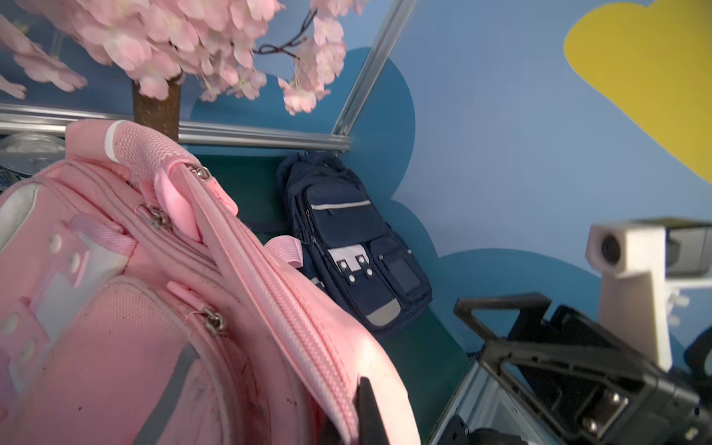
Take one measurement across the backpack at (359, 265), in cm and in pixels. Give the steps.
Physical size: about 42.4 cm
Endpoints: (283, 160), (404, 326)
Size in the image = sqrt((404 - 283)^2 + (326 - 160)^2) = 205 px
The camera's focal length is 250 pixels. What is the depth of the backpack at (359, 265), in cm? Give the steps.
Depth = focal length * physical size / size in the image = 250 * 42.4 / 205 = 51.7 cm
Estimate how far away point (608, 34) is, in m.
0.394
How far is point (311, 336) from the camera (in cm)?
7.8
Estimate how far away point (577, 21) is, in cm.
41.2
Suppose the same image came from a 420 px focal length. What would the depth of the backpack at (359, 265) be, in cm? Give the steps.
Depth = focal length * physical size / size in the image = 420 * 42.4 / 205 = 86.9 cm
